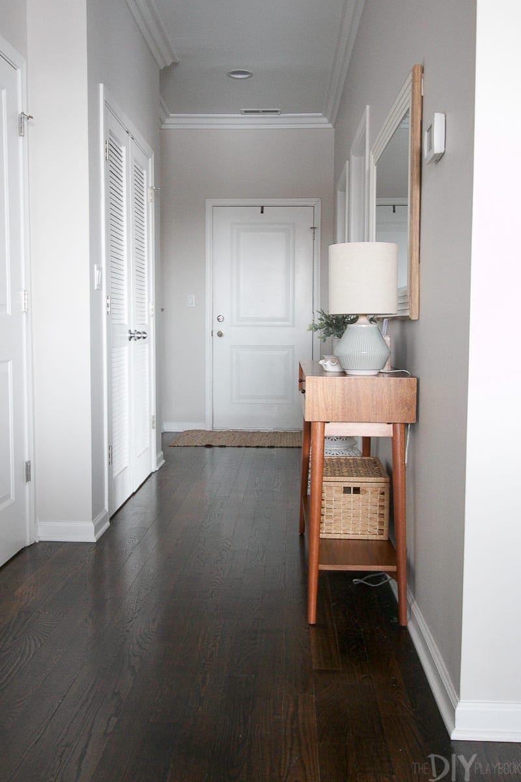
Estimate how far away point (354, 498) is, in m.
2.656
